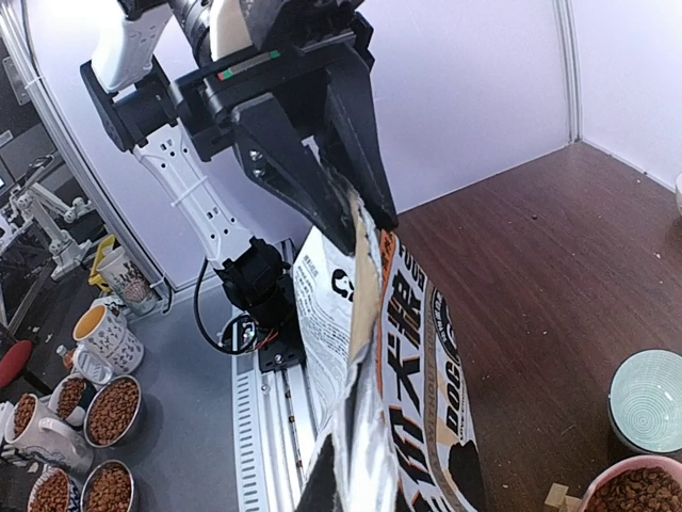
farther from camera: the point at (x=79, y=210) or the point at (x=502, y=206)?
Options: the point at (x=502, y=206) | the point at (x=79, y=210)
Answer: the point at (x=79, y=210)
Measure the point at (x=139, y=249) to the point at (x=342, y=232), straight line.
Options: 120.9 centimetres | 226.5 centimetres | 424.5 centimetres | 64.5 centimetres
Answer: 64.5 centimetres
Is the point at (x=139, y=249) nearer the camera than the point at (x=342, y=232), or is it the reverse?
Options: the point at (x=342, y=232) | the point at (x=139, y=249)
Answer: the point at (x=342, y=232)
Which would the camera see as farther away: the point at (x=508, y=478) or the point at (x=523, y=95)?
Options: the point at (x=523, y=95) | the point at (x=508, y=478)
Answer: the point at (x=523, y=95)
From the camera, how far is the point at (x=112, y=66)?
Options: 27.8 centimetres | 19.4 centimetres
Answer: 27.8 centimetres
Distance, the point at (x=523, y=95) to the point at (x=502, y=206)?
Options: 53.9 centimetres | 28.4 centimetres
Answer: 28.4 centimetres
